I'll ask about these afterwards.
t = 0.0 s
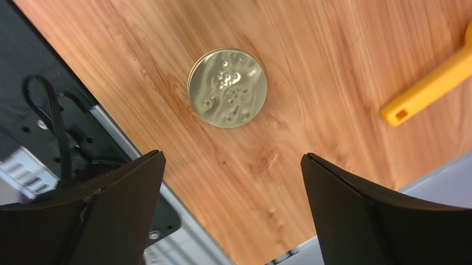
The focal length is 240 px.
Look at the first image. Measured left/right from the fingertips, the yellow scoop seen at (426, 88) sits 0.221 m to the right.
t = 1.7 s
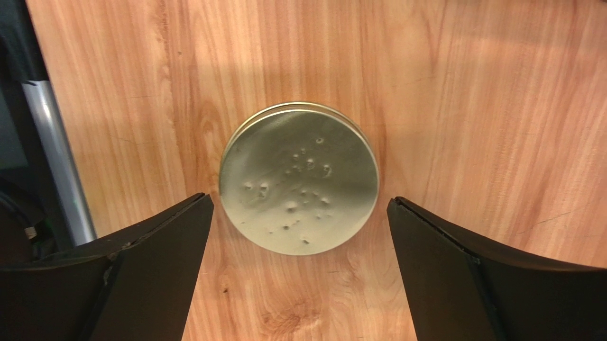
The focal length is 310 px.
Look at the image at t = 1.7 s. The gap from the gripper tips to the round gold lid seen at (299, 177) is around 0.015 m.
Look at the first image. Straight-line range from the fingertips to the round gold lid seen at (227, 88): 0.116 m.
